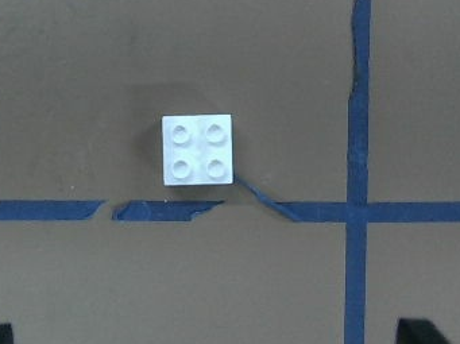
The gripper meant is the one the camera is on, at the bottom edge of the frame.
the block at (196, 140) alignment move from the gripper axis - right: 0.2 in / up: 1.3 in
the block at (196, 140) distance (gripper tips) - 5.2 in
